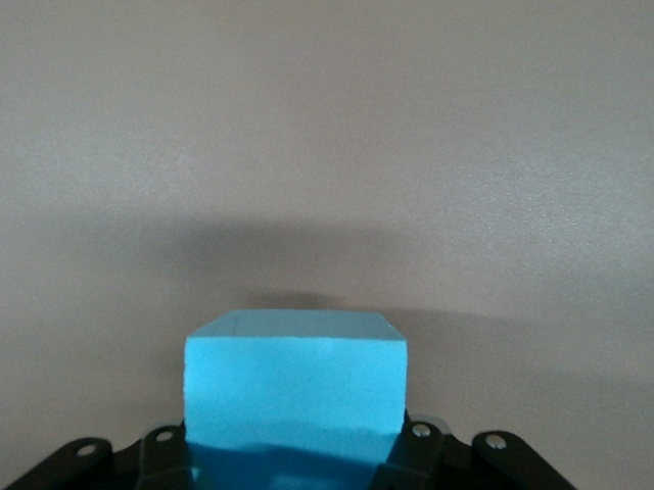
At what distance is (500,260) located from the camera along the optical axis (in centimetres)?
21.0

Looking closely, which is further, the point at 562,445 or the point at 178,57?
the point at 178,57

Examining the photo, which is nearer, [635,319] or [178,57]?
[635,319]

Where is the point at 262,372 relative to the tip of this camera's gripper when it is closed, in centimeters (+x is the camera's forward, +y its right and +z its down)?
(-5.6, -0.7, -2.6)

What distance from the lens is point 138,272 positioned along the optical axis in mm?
240

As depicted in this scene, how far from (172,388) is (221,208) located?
11.4cm

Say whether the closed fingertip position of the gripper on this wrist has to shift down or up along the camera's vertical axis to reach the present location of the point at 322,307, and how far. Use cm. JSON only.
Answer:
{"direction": "up", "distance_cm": 2.5}

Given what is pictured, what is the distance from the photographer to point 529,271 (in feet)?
0.681

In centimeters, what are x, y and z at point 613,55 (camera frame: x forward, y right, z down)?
(19.8, 14.4, -9.7)

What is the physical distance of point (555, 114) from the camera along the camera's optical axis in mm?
203

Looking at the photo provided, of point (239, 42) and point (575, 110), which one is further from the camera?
point (239, 42)

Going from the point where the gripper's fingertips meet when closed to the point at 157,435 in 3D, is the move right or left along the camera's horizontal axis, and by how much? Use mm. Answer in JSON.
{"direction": "left", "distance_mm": 38}

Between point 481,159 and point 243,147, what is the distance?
13.2 cm

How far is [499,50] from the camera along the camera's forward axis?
0.676ft

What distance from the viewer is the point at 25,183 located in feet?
0.817

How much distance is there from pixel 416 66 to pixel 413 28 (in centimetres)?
2.1

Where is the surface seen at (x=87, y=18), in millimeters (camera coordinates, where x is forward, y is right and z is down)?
(239, -147, -139)

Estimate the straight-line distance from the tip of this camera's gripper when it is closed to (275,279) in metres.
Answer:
0.079

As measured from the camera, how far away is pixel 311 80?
0.724 feet

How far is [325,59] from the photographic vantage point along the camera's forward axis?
0.219m

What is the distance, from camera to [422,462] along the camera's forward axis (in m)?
0.097

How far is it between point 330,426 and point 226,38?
0.707 feet

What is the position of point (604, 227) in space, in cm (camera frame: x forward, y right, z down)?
(20.2, 14.2, -1.0)

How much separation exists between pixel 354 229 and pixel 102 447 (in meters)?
0.151

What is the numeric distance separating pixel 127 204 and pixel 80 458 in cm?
17.1
